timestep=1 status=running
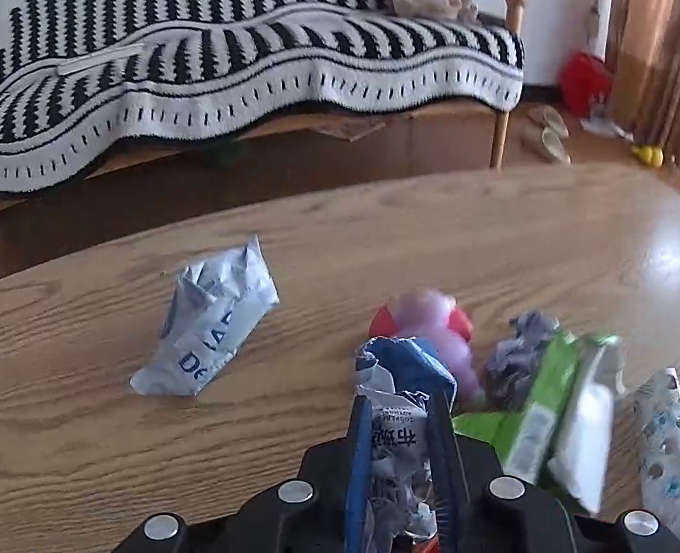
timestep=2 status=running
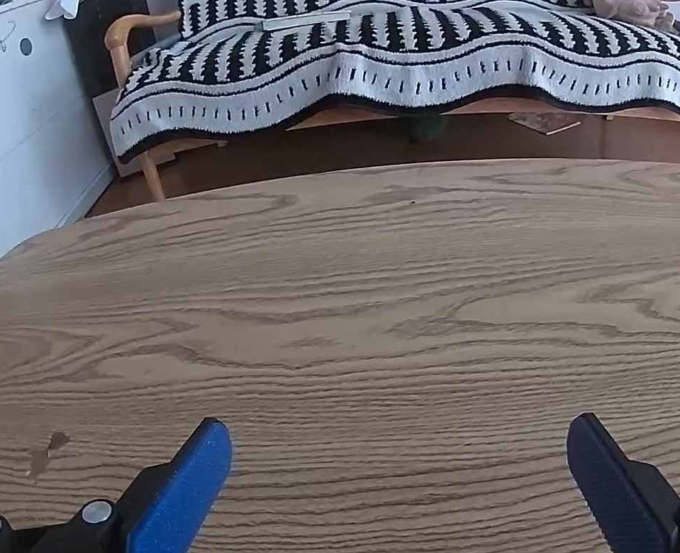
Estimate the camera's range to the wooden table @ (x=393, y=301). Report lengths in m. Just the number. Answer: 0.274
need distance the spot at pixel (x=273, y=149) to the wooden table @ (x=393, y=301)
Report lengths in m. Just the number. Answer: 1.410
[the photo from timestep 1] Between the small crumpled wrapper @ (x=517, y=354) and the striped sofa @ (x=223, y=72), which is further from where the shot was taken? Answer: striped sofa
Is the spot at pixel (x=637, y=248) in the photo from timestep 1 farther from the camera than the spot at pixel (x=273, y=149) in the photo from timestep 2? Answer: No.
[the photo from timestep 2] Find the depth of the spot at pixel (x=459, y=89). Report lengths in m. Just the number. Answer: 0.897
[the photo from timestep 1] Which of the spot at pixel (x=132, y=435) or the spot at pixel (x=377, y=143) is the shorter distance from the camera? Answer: spot at pixel (x=132, y=435)
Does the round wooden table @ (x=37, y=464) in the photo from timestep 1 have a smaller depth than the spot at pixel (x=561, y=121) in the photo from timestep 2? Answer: Yes.
